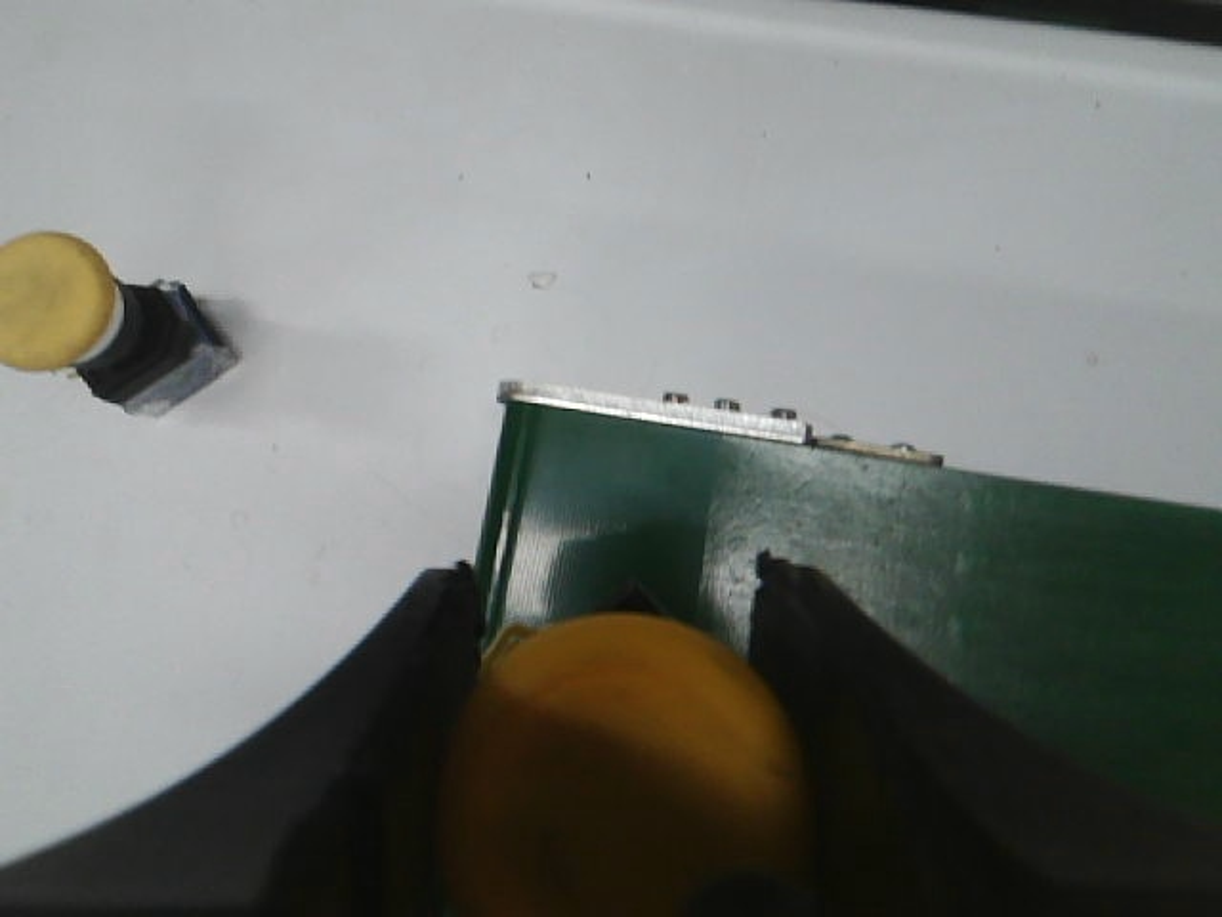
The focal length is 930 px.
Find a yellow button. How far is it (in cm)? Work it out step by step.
Location: (58, 285)
Opposite edges: (58, 234), (58, 367)
Span in the image = 367 - 234 = 133 px
Real span ≈ 3.4 cm
Depth = focal length * real span / span in the image = 930 * 3.4 / 133 = 23.8 cm
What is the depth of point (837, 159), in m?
0.324
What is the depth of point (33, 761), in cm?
28.4
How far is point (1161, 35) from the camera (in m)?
0.335
